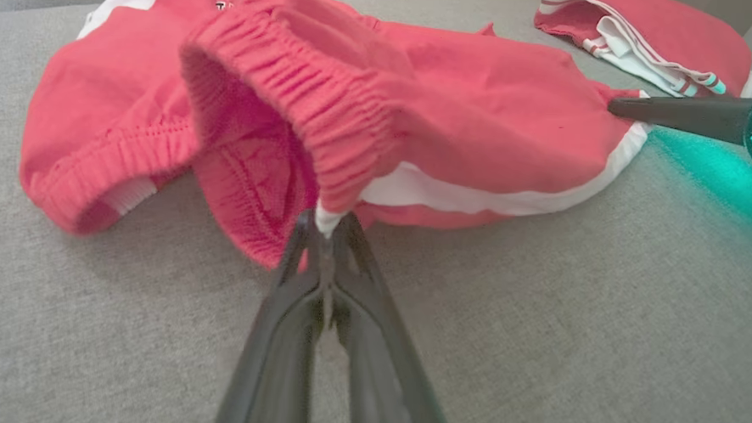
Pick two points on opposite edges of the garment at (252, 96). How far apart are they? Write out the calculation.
Real span ≈ 29.9 cm
Endpoints: (50, 61), (628, 161)
Span in the image = √((628 − 50)² + (161 − 61)²) = 587 px
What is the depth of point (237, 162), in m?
0.136
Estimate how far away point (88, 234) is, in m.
0.154
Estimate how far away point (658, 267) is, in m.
0.193
